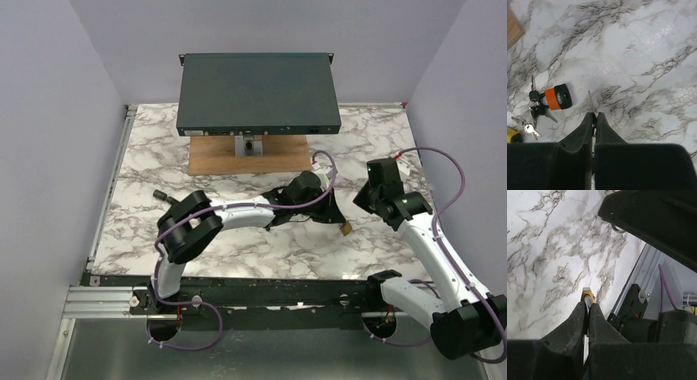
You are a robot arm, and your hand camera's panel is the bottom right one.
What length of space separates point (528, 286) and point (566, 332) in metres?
0.155

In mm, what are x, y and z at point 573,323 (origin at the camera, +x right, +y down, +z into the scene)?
(-15, 20, 101)

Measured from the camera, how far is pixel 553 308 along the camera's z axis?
0.253 m

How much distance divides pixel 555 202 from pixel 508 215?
7.2 cm

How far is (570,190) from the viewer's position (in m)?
0.277

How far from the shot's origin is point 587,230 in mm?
303

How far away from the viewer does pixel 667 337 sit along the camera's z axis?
278 millimetres

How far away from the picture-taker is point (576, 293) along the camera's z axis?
11.26 inches

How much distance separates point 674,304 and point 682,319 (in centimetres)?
33.4

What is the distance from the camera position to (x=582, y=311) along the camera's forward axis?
12.2 cm

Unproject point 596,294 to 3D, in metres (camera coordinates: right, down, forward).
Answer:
(-0.009, 0.015, 0.321)

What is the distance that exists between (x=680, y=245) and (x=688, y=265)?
1.2 centimetres

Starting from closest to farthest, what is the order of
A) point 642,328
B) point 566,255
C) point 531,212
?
point 531,212
point 566,255
point 642,328

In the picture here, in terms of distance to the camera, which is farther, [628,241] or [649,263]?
[649,263]

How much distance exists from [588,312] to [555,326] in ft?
0.475

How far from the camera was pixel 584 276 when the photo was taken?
0.978ft

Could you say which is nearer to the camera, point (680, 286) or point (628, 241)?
point (628, 241)

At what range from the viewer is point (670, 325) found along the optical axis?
28.3 cm

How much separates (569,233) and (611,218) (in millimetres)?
170

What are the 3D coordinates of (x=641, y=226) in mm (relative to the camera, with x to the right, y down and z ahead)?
(22, -34, 111)

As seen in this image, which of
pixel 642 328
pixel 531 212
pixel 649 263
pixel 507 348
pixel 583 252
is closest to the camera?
pixel 507 348

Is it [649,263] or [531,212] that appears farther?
[649,263]

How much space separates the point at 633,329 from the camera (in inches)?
13.32
